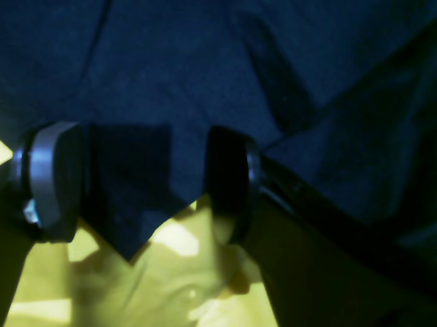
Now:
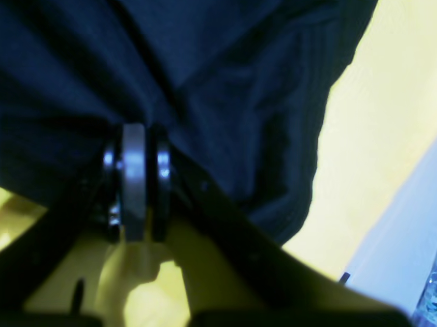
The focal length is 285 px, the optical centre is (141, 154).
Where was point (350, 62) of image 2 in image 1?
out of view
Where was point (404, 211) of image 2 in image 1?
out of view
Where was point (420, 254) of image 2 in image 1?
out of view
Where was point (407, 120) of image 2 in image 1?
out of view
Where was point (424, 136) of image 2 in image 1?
out of view
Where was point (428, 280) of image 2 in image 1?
out of view
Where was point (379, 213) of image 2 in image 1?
out of view
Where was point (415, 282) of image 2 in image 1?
out of view
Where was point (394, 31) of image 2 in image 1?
out of view
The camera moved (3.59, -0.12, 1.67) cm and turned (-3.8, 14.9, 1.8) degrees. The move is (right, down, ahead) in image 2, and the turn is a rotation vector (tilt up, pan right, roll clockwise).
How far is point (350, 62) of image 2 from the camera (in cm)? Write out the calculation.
Same point in image 1: out of view, so can't triangulate
Depth by eye ≈ 19.4 cm
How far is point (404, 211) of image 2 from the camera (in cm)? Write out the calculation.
Same point in image 1: out of view, so can't triangulate
Depth by eye ≈ 30.3 cm
